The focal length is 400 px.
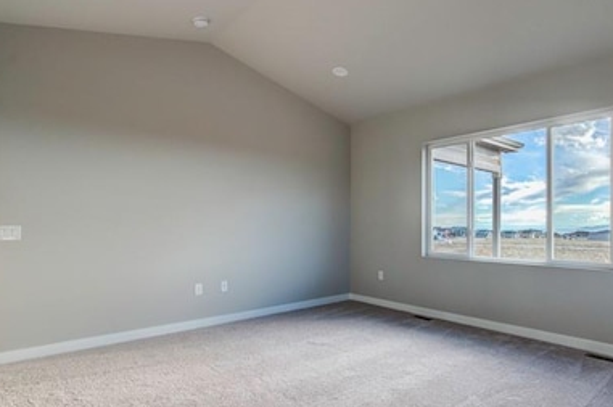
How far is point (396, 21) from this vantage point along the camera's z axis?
3.69 metres

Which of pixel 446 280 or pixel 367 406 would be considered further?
pixel 446 280

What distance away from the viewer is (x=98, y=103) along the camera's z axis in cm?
437

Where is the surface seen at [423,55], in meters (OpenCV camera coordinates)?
(1.24, -1.52, 4.07)

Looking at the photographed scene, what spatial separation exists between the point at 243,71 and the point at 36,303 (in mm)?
3281

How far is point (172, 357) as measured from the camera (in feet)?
12.3

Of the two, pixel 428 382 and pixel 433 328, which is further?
pixel 433 328

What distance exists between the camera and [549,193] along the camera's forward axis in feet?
12.3

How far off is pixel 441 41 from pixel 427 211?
2109 mm

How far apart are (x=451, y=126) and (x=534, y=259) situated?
1852 millimetres

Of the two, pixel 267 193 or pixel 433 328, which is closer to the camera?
pixel 433 328

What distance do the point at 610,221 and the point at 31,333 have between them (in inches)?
209

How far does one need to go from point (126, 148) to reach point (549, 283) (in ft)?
14.8

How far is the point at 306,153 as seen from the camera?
18.8ft

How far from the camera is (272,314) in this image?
5209mm

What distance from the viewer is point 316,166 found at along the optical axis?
5.81 m

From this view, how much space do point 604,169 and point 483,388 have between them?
2305 millimetres

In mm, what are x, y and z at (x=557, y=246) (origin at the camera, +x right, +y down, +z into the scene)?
(2514, 435, 3662)

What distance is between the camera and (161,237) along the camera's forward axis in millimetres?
4622

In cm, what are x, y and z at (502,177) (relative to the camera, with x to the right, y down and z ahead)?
(224, -29, 429)

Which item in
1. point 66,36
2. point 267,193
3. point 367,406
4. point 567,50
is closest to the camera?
point 367,406

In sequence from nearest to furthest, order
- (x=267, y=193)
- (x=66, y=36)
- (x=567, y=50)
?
(x=567, y=50) → (x=66, y=36) → (x=267, y=193)

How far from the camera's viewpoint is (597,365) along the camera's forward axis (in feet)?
9.65
